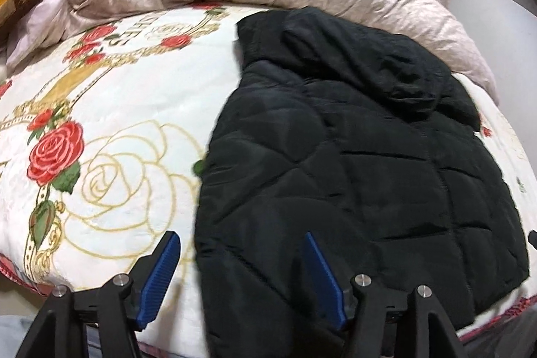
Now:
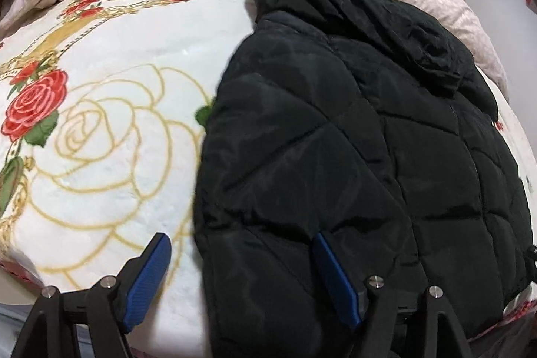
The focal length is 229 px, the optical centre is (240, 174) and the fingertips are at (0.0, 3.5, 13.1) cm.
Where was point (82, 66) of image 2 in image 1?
[94, 119]
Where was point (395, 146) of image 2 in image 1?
[358, 179]
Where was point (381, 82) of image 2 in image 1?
[347, 123]
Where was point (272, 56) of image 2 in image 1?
[250, 115]
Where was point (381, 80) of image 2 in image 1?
[347, 121]
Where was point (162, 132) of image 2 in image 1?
[167, 183]
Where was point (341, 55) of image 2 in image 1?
[313, 101]
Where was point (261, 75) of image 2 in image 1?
[242, 132]
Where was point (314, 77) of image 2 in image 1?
[285, 129]
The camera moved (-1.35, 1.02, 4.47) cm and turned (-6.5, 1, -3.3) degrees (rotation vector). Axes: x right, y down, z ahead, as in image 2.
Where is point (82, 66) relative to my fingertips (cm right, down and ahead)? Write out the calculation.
Same point in image 1: (94, 119)
Lens distortion: too large to triangulate
Depth by eye ≈ 18.2 cm
Right of the camera ≈ -17.0 cm
Down from the camera ≈ -11.7 cm
From the fingertips = (right, down, depth) − fingertips = (-17.0, -11.7, 18.2) − (0.0, 3.5, 13.1) = (-17.0, -15.2, 5.1) cm
Is that point where the fingertips would close? no
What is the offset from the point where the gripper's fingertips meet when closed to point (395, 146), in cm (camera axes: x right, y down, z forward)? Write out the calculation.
Same point in image 1: (358, 179)
Lens distortion: too large to triangulate
Depth by eye ≈ 13.6 cm
Right of the camera ≈ 11.2 cm
Down from the camera ≈ -2.0 cm
From the fingertips = (right, down, depth) − fingertips = (11.2, -2.0, 13.6) − (0.0, 3.5, 13.1) = (11.2, -5.5, 0.5) cm
Is that point where the fingertips would close? no
